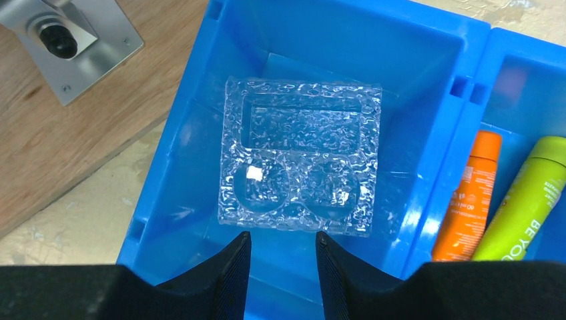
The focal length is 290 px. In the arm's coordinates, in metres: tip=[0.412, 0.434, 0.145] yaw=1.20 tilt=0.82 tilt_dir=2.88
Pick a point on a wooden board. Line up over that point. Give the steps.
Wooden board: at (59, 140)
Spot straight below the gripper: (291, 223)
Offset right in the image ≈ -0.231 m
Offset up in the image ≈ 0.069 m
Image right, in the arm's axes = (cos(yaw), sin(yaw)) = (cos(1.20), sin(1.20)) = (0.362, 0.932)
Image up, in the arm's axes = (-sin(yaw), cos(yaw)) = (-0.932, 0.362)
Move = offset right × image right + offset up × image up = -0.231 × (0.362, 0.932) + 0.069 × (-0.932, 0.362) = (-0.148, -0.190) m
New position = tip + move = (0.412, 0.434) + (-0.148, -0.190) = (0.264, 0.244) m
Distance to move = √((-0.148)² + (-0.190)²) = 0.241 m
Lined up before the move (within 0.02 m)? 0.241 ≥ 0.02, so no
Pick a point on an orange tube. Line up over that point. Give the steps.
Orange tube: at (462, 228)
Spot straight below the gripper: (291, 223)
Offset right in the image ≈ 0.132 m
Offset up in the image ≈ -0.010 m
Image right, in the arm's axes = (cos(yaw), sin(yaw)) = (cos(1.20), sin(1.20)) = (0.362, 0.932)
Image up, in the arm's axes = (-sin(yaw), cos(yaw)) = (-0.932, 0.362)
Move = offset right × image right + offset up × image up = 0.132 × (0.362, 0.932) + (-0.010) × (-0.932, 0.362) = (0.057, 0.119) m
New position = tip + move = (0.412, 0.434) + (0.057, 0.119) = (0.469, 0.553) m
Distance to move = √(0.057² + 0.119²) = 0.132 m
Lined up before the move (within 0.02 m)? 0.132 ≥ 0.02, so no
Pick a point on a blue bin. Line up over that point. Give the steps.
Blue bin: at (400, 45)
Spot straight below the gripper: (291, 223)
Offset right in the image ≈ 0.069 m
Offset up in the image ≈ 0.110 m
Image right, in the arm's axes = (cos(yaw), sin(yaw)) = (cos(1.20), sin(1.20)) = (0.362, 0.932)
Image up, in the arm's axes = (-sin(yaw), cos(yaw)) = (-0.932, 0.362)
Move = offset right × image right + offset up × image up = 0.069 × (0.362, 0.932) + 0.110 × (-0.932, 0.362) = (-0.078, 0.104) m
New position = tip + move = (0.412, 0.434) + (-0.078, 0.104) = (0.334, 0.538) m
Distance to move = √((-0.078)² + 0.104²) = 0.130 m
Lined up before the move (within 0.02 m)? 0.130 ≥ 0.02, so no
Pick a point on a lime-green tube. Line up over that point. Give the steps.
Lime-green tube: at (531, 198)
Spot straight below the gripper: (291, 223)
Offset right in the image ≈ 0.180 m
Offset up in the image ≈ 0.014 m
Image right, in the arm's axes = (cos(yaw), sin(yaw)) = (cos(1.20), sin(1.20)) = (0.362, 0.932)
Image up, in the arm's axes = (-sin(yaw), cos(yaw)) = (-0.932, 0.362)
Move = offset right × image right + offset up × image up = 0.180 × (0.362, 0.932) + 0.014 × (-0.932, 0.362) = (0.052, 0.173) m
New position = tip + move = (0.412, 0.434) + (0.052, 0.173) = (0.464, 0.607) m
Distance to move = √(0.052² + 0.173²) = 0.181 m
Lined up before the move (within 0.02 m)? 0.181 ≥ 0.02, so no
